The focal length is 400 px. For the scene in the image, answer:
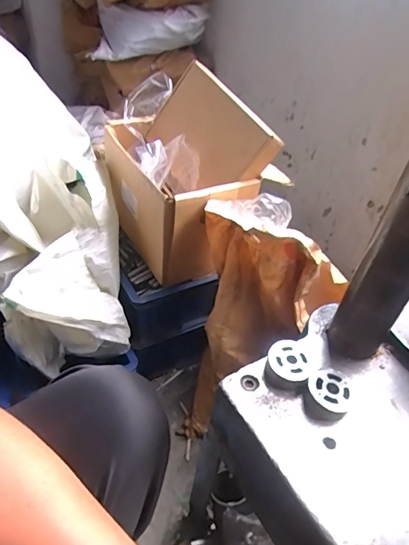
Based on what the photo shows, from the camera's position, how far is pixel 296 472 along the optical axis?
0.387 meters

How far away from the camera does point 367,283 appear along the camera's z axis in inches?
16.96

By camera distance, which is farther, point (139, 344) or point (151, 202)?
point (139, 344)

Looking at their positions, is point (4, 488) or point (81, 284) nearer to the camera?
point (4, 488)

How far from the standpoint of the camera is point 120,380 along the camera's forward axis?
0.385m

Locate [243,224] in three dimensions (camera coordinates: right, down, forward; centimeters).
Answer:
(6.3, -7.9, 64.9)

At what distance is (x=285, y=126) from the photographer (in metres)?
1.228

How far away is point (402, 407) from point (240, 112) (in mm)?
507

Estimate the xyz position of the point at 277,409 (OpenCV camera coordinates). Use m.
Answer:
(0.079, 0.148, 0.432)

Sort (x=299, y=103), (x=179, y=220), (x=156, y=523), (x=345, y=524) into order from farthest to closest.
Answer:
(x=299, y=103) > (x=156, y=523) > (x=179, y=220) > (x=345, y=524)

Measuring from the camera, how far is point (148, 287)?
0.778 metres

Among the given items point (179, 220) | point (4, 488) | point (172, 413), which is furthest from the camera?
point (172, 413)

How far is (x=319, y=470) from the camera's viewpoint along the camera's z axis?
0.392 metres

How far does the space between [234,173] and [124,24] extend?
2.920ft

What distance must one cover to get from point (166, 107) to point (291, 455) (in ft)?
2.277

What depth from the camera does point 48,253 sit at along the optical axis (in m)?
0.708

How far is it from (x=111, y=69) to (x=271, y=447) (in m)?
1.274

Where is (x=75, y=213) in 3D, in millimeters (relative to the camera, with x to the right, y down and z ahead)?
(-233, -107, 718)

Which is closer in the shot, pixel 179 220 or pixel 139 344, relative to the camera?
pixel 179 220

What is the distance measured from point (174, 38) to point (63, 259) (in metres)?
0.870

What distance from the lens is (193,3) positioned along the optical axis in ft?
4.145

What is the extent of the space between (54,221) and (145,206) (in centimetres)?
21.7

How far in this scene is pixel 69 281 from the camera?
720 millimetres
